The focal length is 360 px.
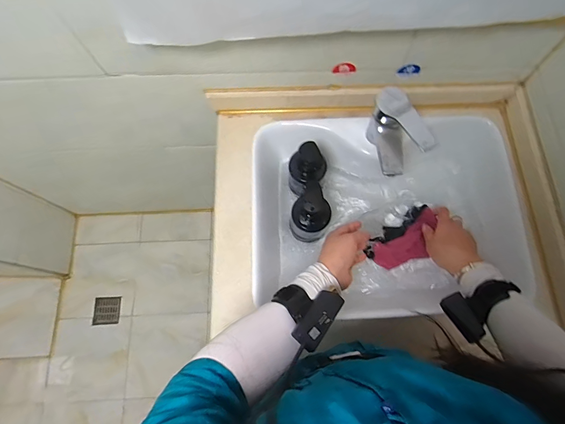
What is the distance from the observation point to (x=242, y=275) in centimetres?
72.6

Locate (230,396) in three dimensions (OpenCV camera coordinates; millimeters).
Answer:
(-48, 176, 345)

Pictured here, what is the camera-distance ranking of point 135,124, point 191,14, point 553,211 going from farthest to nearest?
point 135,124
point 553,211
point 191,14

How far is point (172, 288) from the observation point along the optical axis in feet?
5.03

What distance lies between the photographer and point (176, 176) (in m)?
1.50

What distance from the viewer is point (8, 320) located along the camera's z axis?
54.99 inches

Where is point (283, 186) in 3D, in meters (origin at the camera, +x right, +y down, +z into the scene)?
(0.004, -0.050, 0.719)

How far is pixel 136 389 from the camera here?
1.40 m

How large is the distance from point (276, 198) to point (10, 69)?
0.61 meters

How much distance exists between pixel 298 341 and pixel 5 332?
1444mm

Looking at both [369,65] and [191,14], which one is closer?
[191,14]

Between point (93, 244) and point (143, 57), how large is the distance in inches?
41.61

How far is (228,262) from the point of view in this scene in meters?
0.74

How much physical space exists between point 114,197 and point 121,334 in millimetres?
549

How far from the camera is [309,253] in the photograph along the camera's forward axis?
2.222ft

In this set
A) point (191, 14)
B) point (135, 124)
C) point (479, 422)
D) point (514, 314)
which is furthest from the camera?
point (135, 124)

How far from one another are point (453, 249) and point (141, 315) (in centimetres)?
130.3

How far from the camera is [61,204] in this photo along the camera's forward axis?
57.26 inches

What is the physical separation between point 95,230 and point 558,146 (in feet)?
5.20

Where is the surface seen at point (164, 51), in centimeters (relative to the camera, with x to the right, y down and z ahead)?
(-21.7, -29.6, 67.6)

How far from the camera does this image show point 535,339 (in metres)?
0.45

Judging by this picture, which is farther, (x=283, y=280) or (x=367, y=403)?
(x=283, y=280)

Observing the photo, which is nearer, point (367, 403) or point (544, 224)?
point (367, 403)
